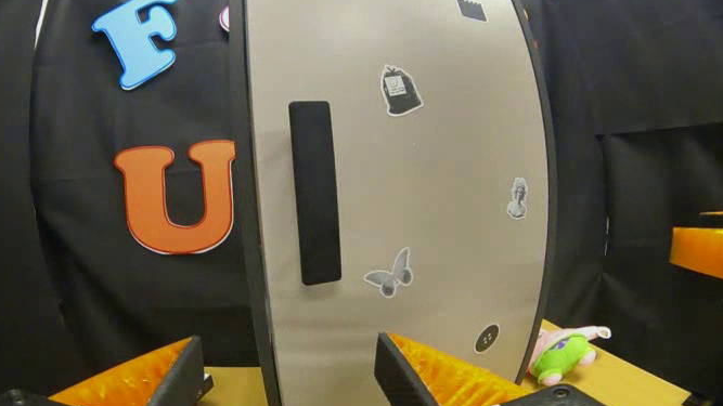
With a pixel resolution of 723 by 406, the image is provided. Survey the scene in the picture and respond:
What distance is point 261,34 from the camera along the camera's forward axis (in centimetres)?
28.7

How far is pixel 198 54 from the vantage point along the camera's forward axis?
2.365ft

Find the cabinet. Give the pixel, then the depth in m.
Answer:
[397,175], 0.335 m

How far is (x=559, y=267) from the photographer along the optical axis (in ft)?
3.461

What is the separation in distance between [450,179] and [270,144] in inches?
7.33

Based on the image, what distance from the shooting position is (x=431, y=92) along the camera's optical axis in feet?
1.115

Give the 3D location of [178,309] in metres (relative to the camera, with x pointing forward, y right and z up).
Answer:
(0.716, -0.428, -0.300)

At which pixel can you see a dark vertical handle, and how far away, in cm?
(314, 193), 31.0 cm

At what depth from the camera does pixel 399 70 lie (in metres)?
0.327

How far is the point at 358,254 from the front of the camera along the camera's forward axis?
331 mm

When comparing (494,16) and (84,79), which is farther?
(84,79)

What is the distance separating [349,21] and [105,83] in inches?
28.53

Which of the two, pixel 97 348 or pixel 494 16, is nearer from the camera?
pixel 494 16

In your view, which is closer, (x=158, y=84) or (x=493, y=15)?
(x=493, y=15)

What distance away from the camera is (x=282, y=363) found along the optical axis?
0.324 m

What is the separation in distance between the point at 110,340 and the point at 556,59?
176.3 cm

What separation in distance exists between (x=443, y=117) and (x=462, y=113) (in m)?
0.026

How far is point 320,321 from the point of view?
1.079 ft

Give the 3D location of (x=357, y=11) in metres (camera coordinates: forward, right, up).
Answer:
(0.310, 0.005, 0.224)
